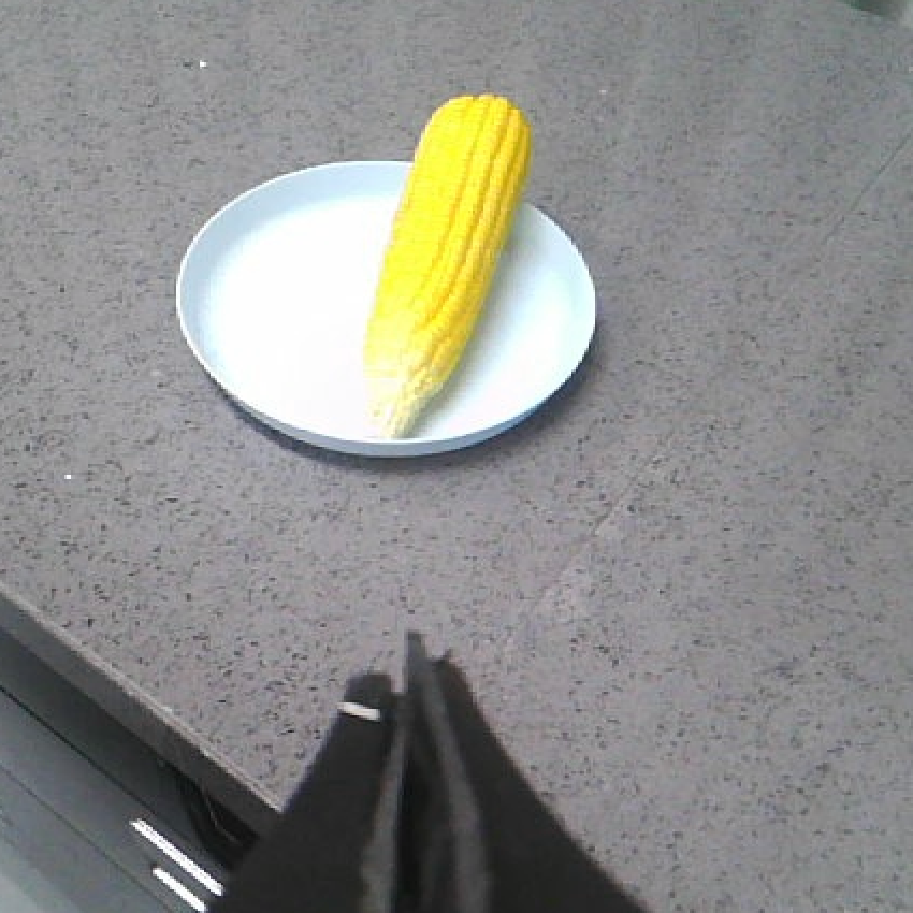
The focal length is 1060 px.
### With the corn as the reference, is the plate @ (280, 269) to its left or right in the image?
left

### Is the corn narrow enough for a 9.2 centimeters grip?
yes

